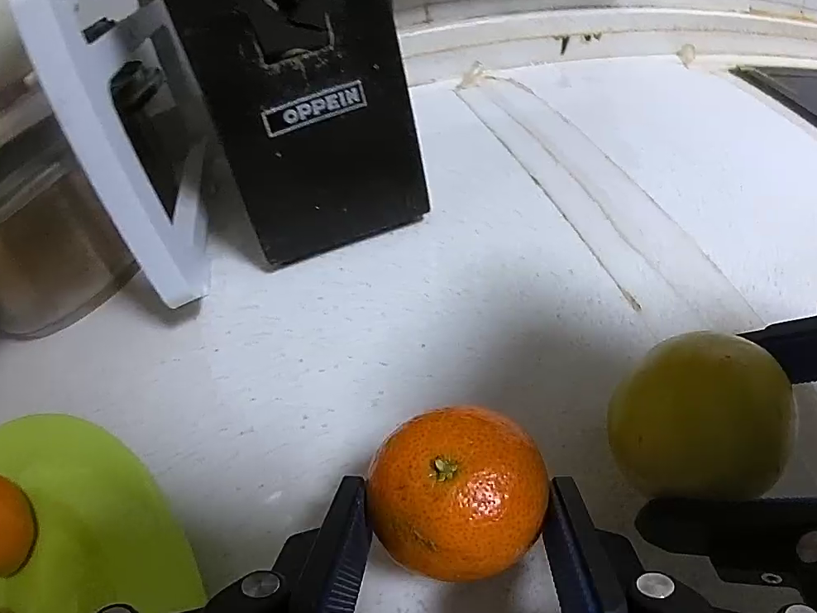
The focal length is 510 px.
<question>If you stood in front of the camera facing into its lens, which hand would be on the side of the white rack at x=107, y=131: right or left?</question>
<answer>right</answer>
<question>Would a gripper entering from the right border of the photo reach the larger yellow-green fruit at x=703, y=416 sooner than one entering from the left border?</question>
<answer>yes</answer>
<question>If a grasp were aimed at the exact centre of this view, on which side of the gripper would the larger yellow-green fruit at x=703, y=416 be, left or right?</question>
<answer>right</answer>
